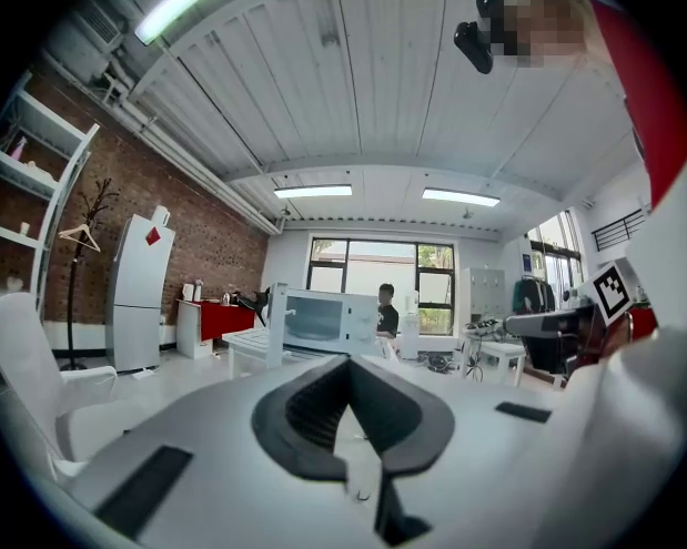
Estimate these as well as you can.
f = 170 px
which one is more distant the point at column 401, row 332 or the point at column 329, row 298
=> the point at column 401, row 332
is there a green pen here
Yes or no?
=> No
